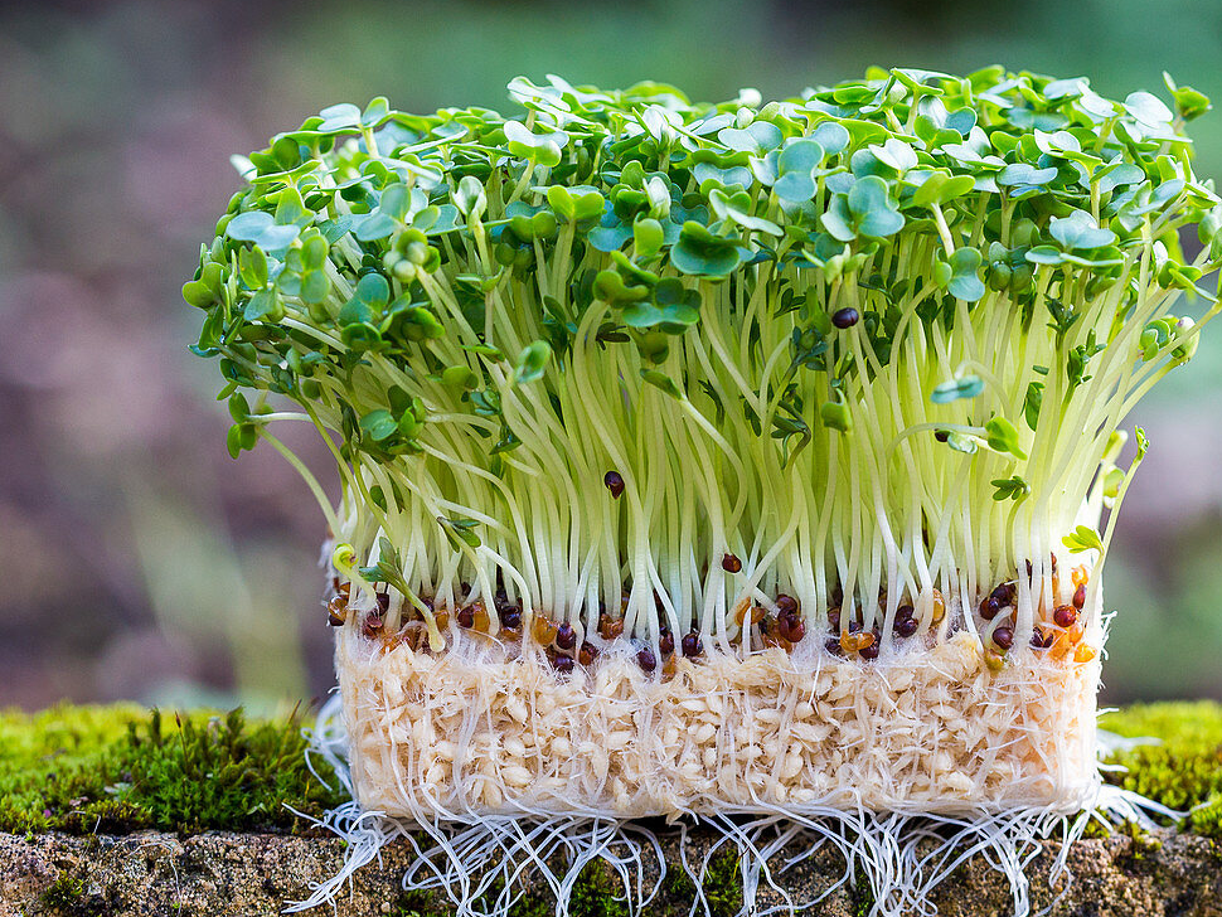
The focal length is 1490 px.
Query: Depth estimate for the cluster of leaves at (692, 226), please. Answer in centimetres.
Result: The depth is 11.6 cm.
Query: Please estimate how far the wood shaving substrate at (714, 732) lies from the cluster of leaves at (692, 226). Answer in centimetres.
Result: About 4.5 cm apart.
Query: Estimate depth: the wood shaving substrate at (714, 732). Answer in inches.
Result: About 5.2 in from the camera.
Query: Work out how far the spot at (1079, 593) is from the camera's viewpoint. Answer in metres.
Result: Its depth is about 0.134 m.
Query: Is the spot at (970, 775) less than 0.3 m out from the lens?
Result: yes
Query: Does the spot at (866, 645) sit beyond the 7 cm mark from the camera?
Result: yes
